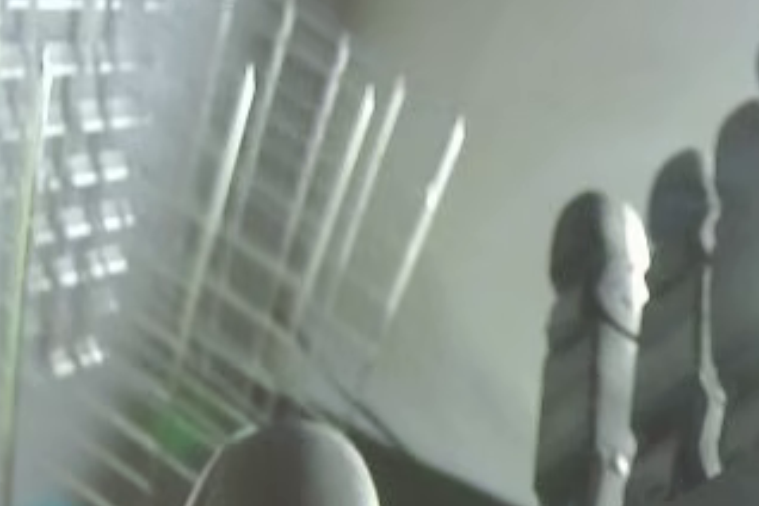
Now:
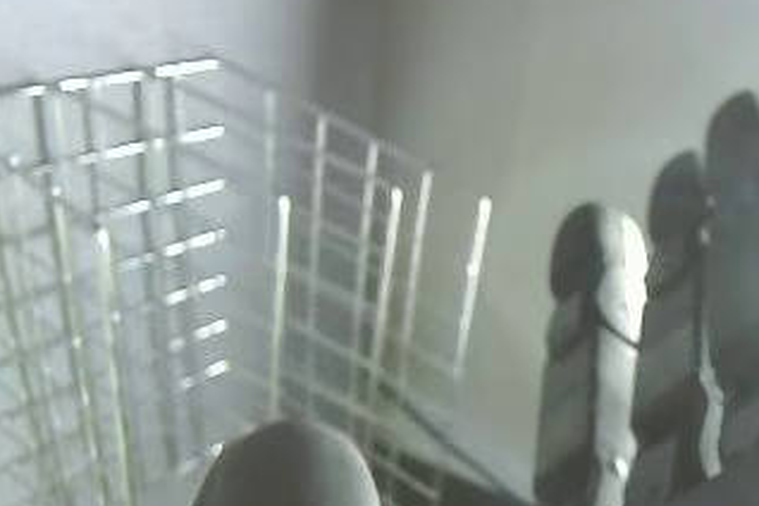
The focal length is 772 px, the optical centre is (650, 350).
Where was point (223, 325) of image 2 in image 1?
[132, 219]
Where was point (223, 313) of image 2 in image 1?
[133, 206]
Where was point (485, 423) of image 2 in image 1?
[393, 371]
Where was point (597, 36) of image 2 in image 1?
out of view
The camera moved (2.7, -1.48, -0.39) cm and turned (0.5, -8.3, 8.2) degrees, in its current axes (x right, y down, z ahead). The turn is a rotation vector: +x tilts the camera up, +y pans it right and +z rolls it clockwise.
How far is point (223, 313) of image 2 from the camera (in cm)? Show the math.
In image 1: (133, 206)
Lens distortion: small
With the camera's turn undone = (133, 206) rotated by (-0.5, 8.3, -8.2) degrees = (269, 286)
Parallax in x = 269 - 223 = 46 px
Pixels from centre = 269 - 650 = -381 px
Depth = (focal length * move right - pixels from centre * move ahead) / parallax = (772 * 2.7 - (-381) * (-0.39)) / 46 = (2084.4 - 148.59) / 46 = 1935.81 / 46 = 42.1 cm
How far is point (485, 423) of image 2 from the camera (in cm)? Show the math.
In image 1: (393, 371)
Lens distortion: small
With the camera's turn undone = (393, 371) rotated by (-0.5, 8.3, -8.2) degrees = (518, 404)
Parallax in x = 518 - 485 = 33 px
Pixels from centre = 518 - 650 = -132 px
Depth = (focal length * move right - pixels from centre * move ahead) / parallax = (772 * 2.7 - (-132) * (-0.39)) / 33 = (2084.4 - 51.48) / 33 = 2032.92 / 33 = 61.6 cm
